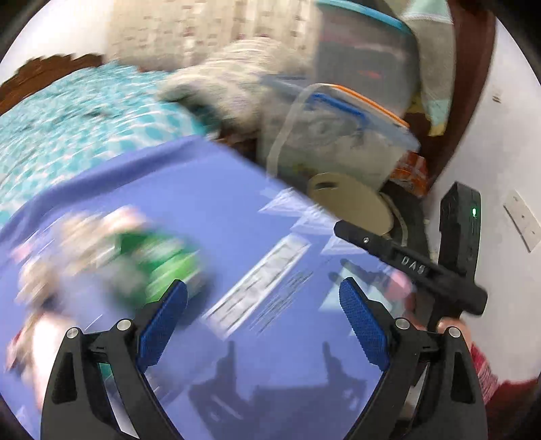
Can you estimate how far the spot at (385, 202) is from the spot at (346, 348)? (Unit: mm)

822

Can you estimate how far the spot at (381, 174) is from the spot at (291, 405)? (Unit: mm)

585

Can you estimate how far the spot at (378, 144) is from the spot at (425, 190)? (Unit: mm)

935

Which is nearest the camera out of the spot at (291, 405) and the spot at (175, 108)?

spot at (291, 405)

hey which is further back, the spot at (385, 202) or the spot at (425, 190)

spot at (425, 190)

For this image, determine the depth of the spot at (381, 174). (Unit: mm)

518

